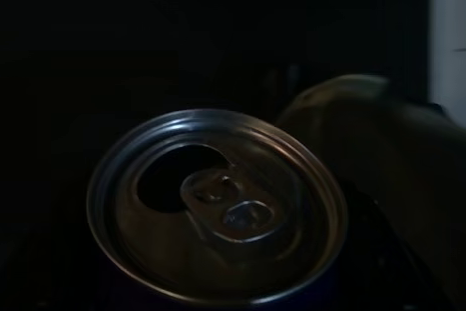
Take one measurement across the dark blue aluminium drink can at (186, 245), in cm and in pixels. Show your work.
Actual span ≈ 4.2 cm
Opposite edges: (100, 246), (342, 245)
Span in pixels = √((342 − 100)² + (246 − 245)²) = 242 px
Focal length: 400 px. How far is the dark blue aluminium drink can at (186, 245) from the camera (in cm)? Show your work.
Depth = focal length × actual span / span in pixels = 400 × 4.2 / 242 = 6.9 cm
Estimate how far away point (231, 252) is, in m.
0.070
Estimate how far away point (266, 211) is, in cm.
7.6
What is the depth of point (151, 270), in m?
0.067
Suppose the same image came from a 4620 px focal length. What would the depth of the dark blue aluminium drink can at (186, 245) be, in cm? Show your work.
Depth = focal length × actual span / span in pixels = 4620 × 4.2 / 242 = 80.2 cm
